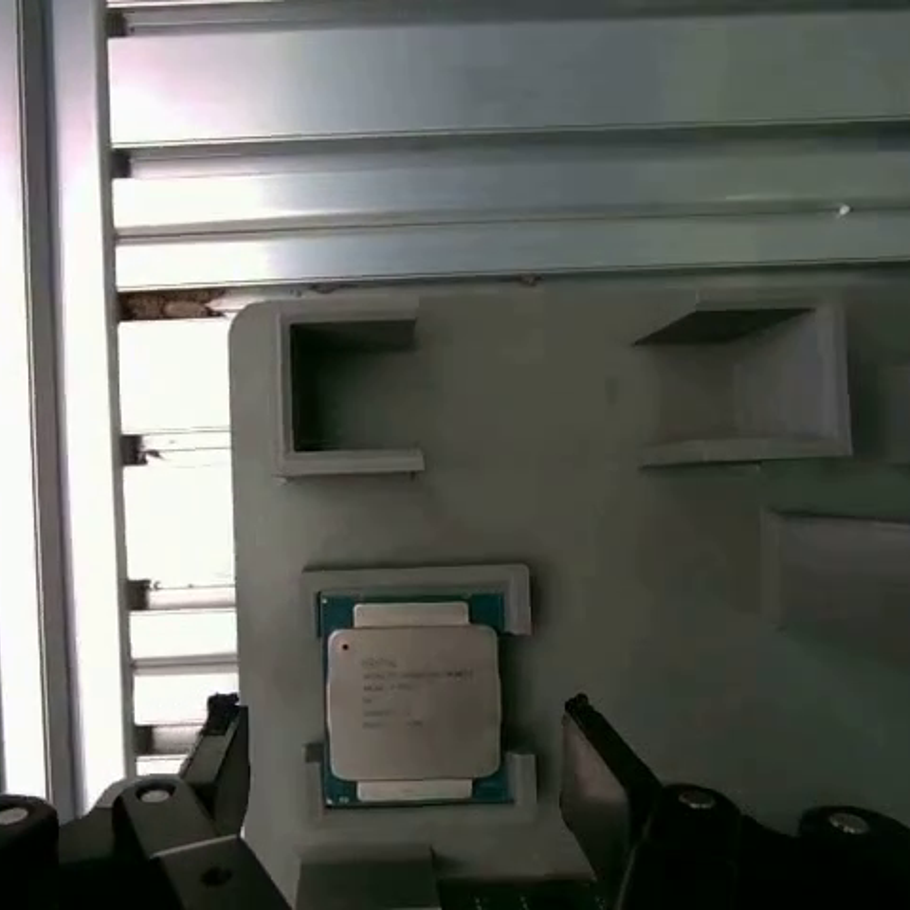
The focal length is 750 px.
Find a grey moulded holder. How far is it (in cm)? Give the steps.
Position in the image: (747, 370)
Edges: (658, 385), (846, 375)
Apparent size = sqrt((846 - 658)**2 + (385 - 375)**2) = 188 px
Real size ~ 4.6 cm
Depth = focal length * real size / apparent size = 750 * 4.6 / 188 = 18.4 cm
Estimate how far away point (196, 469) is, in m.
0.21
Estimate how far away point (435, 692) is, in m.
0.18
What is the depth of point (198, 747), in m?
0.12
